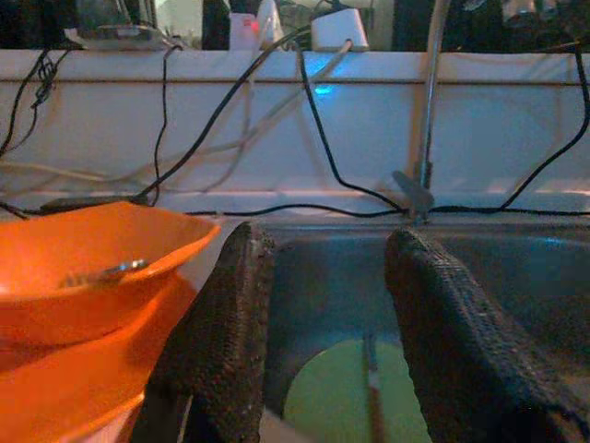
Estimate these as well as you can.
Q: Depth to the spot at 425,170, please.
Options: 0.510 m | 0.259 m
A: 0.510 m
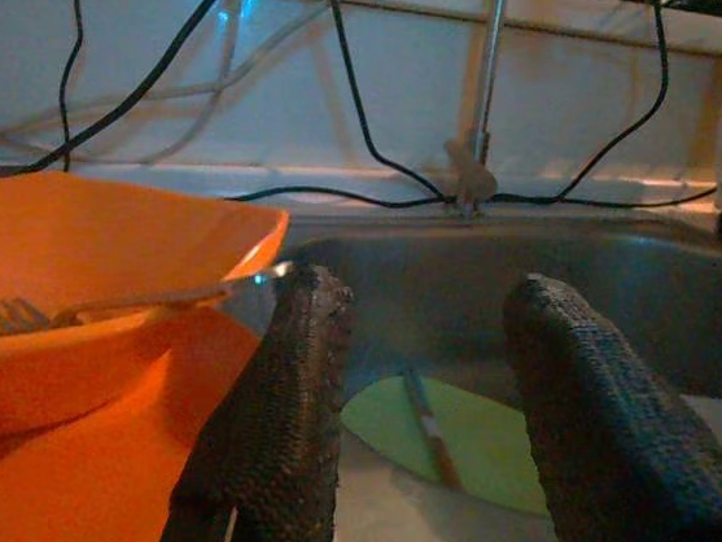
Q: Depth to the thin stick-like utensil @ 428,425, please.
Options: 1.300 m | 0.653 m | 0.921 m | 0.463 m
A: 0.463 m
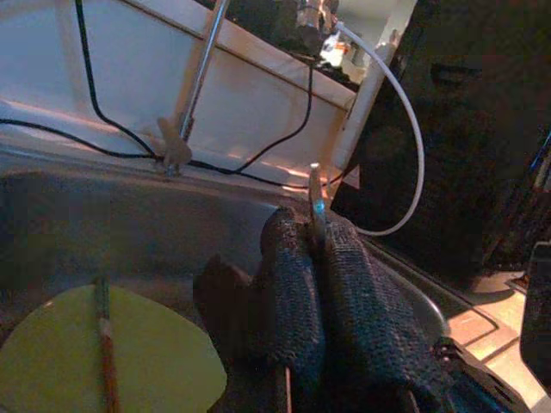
Q: Depth to the chopstick-like stick @ 103,340, please.
Options: 0.225 m | 0.378 m | 0.134 m | 0.079 m
A: 0.378 m
